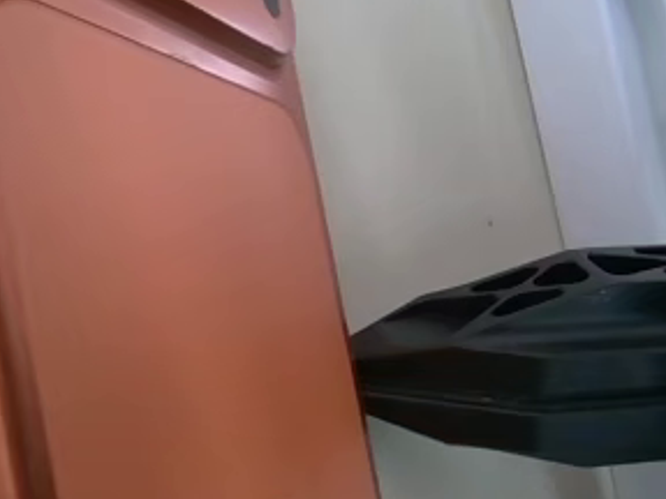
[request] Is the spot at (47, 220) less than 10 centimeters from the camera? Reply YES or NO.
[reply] YES.
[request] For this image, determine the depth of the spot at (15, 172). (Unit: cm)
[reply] About 6.9 centimeters.
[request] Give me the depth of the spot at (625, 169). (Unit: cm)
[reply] The spot at (625, 169) sits about 22.3 centimeters away.
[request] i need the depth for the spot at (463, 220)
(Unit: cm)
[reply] It's roughly 18.5 centimeters from the lens.
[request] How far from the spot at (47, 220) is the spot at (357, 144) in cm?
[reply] approx 9.6 centimeters
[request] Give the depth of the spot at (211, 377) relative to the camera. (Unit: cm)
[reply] Approximately 9.4 centimeters.
